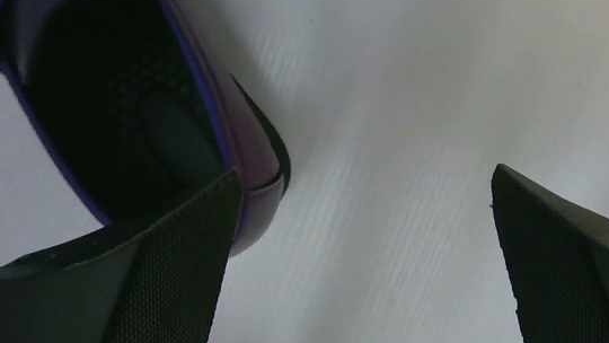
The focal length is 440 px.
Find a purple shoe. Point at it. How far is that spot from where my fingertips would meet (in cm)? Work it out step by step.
Where the fingertips would meet: pixel (362, 175), depth: about 14.9 cm
Purple shoe: pixel (139, 113), depth: about 23.1 cm
Forward = object depth - fingertip depth = 23.1 - 14.9 = 8.2 cm
Right of the fingertips: about -11.8 cm
Down from the fingertips: about -2.2 cm
Distance = sqrt(forward^2 + right^2 + down^2) = sqrt(8.2^2 + (-11.8)^2 + (-2.2)^2) = 14.5 cm
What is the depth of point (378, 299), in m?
0.287
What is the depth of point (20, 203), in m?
0.260
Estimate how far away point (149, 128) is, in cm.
23.1
